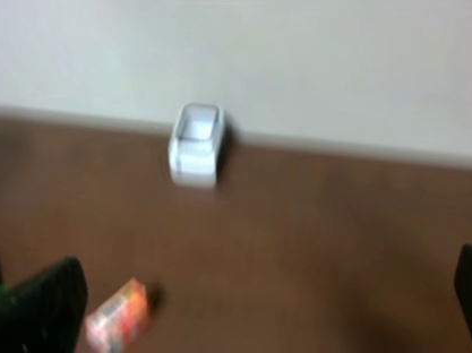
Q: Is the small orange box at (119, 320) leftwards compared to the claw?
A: Yes.
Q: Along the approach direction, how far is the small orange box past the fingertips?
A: About 9.5 in.
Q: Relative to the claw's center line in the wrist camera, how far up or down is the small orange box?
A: 11.9 in down in the wrist view.
